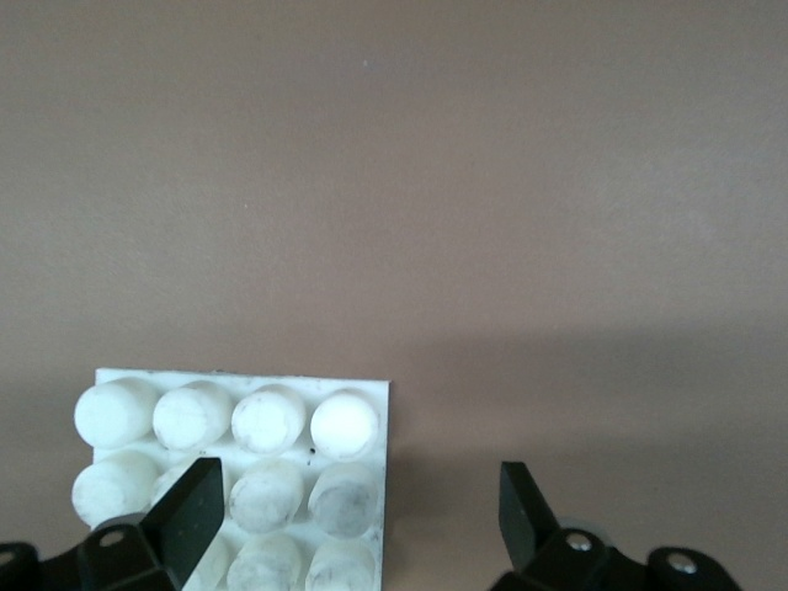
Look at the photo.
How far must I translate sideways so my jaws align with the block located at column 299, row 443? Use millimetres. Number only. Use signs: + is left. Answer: 31
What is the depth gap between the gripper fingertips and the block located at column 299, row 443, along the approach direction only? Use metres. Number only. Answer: 0.041
